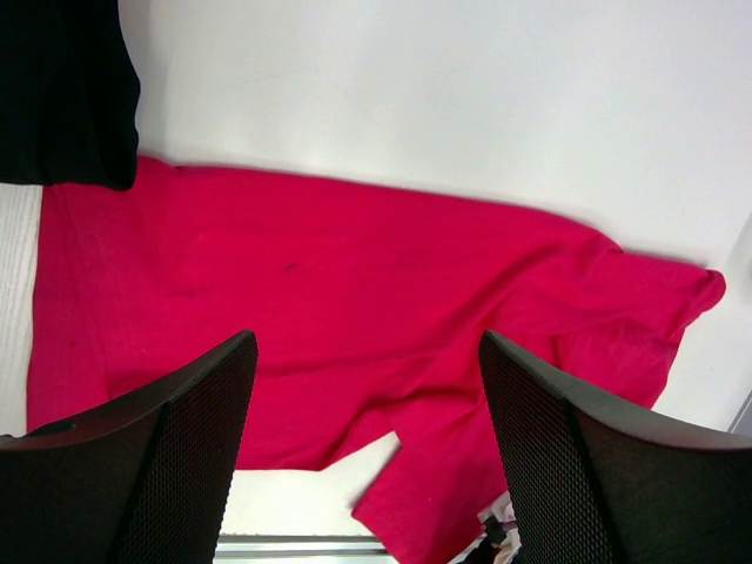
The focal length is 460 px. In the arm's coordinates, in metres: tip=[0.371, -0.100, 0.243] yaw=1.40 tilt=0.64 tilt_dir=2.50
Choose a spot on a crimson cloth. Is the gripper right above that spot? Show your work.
Crimson cloth: pixel (369, 288)
Going straight down, the gripper lands at: (273, 220)
Error right in the picture ≈ 0.078 m
Error up in the picture ≈ -0.064 m
Picture right, in the arm's axes = (cos(yaw), sin(yaw)) = (cos(1.40), sin(1.40)) = (0.170, 0.985)
Picture up, in the arm's axes = (-sin(yaw), cos(yaw)) = (-0.985, 0.170)
Move = error right * picture right + error up * picture up = 0.078 * (0.170, 0.985) + (-0.064) * (-0.985, 0.170) = (0.076, 0.066) m
Target = tip + move = (0.371, -0.100) + (0.076, 0.066) = (0.447, -0.034) m
Length of the move = sqrt(0.076^2 + 0.066^2) = 0.101 m
Lined up (within 0.02 m)? 0.101 >= 0.02, so no
